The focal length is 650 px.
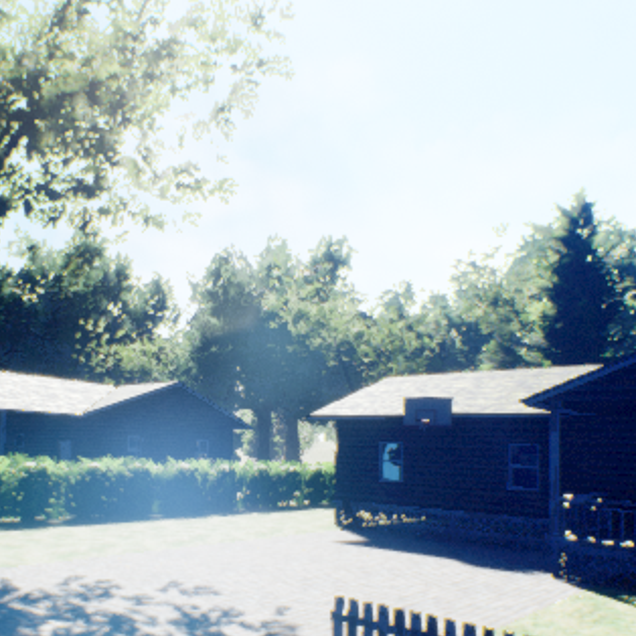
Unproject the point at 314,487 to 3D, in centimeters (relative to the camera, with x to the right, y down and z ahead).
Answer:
(-26, 998, 3670)

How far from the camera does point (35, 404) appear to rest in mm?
29248

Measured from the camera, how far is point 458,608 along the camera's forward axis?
12.5 meters

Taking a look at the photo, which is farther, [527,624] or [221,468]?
[221,468]

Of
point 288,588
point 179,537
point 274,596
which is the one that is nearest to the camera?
point 274,596

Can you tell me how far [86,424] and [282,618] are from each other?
23.9 m

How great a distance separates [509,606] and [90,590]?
849cm

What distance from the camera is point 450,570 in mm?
16902

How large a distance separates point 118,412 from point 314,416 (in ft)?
40.1

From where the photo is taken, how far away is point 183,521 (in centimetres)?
2499

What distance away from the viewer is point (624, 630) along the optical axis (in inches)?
457

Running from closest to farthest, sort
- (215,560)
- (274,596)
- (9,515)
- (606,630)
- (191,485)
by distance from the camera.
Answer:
(606,630) < (274,596) < (215,560) < (9,515) < (191,485)

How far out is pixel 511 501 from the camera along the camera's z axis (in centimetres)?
2240

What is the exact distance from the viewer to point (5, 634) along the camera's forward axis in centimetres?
856

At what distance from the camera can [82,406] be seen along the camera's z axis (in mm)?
31640

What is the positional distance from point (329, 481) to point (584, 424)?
62.6 ft

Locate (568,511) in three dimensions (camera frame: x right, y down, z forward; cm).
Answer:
(661, 534, 1783)

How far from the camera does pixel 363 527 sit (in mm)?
25476

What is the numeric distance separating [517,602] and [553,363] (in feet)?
147

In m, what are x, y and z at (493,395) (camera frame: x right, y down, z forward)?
(6.24, 3.07, 24.51)

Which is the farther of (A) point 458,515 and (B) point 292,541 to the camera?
(A) point 458,515

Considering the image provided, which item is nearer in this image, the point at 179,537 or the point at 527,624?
the point at 527,624

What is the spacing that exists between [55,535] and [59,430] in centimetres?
1509
